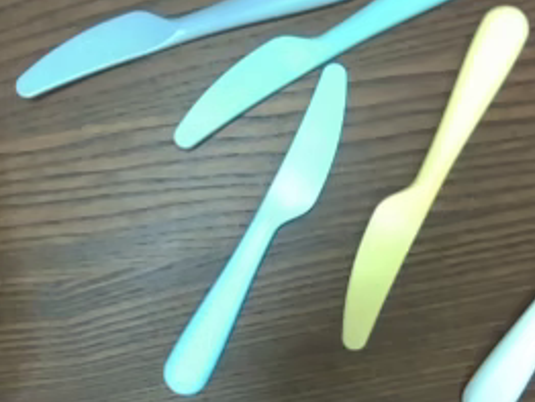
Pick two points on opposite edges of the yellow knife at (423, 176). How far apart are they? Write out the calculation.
Physical size ≈ 16.8 cm
Endpoints: (343, 329), (512, 7)
Size in pixels = √((512 - 343)² + (329 - 7)²) = 364 px
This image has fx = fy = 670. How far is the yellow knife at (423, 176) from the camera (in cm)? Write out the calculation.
Depth = focal length × physical size / size in pixels = 670 × 16.8 / 364 = 30.9 cm
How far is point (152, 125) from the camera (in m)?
0.324
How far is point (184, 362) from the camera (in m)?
0.321
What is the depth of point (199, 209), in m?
0.323
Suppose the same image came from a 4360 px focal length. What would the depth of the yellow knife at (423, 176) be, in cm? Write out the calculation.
Depth = focal length × physical size / size in pixels = 4360 × 16.8 / 364 = 201.2 cm
